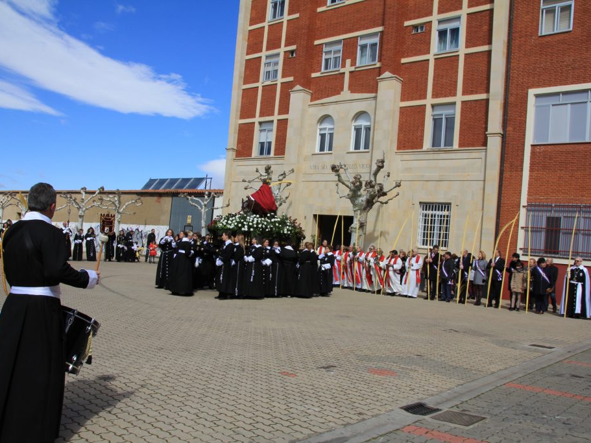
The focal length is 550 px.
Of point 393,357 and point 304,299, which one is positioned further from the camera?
point 304,299

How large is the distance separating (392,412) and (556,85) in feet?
60.5

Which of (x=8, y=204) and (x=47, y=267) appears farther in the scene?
(x=8, y=204)

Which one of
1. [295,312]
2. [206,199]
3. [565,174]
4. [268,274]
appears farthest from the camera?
[206,199]

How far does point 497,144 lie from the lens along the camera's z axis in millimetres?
21233

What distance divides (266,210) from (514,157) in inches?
384

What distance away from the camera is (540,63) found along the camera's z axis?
2077cm

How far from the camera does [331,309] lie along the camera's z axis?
14.2 metres

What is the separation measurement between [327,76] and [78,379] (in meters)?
23.8

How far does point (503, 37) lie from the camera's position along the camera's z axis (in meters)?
21.6

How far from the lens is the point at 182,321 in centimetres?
1046

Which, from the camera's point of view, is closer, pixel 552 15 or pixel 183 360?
pixel 183 360

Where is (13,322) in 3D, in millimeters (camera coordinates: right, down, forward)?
(-2111, 759, 4094)

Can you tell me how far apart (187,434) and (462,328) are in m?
8.62

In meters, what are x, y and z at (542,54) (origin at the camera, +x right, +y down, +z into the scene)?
(9.36, -6.33, 20.77)

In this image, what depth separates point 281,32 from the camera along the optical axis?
98.2ft

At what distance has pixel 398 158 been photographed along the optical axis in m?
24.3

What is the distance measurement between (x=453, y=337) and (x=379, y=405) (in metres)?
5.24

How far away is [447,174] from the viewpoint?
22621mm

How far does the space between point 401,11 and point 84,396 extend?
77.2ft

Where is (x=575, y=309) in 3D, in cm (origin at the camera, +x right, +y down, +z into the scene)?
(799, 250, 1559)

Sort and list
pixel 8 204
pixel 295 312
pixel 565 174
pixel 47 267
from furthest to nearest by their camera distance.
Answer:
pixel 8 204 > pixel 565 174 > pixel 295 312 > pixel 47 267

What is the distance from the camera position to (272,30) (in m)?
30.5
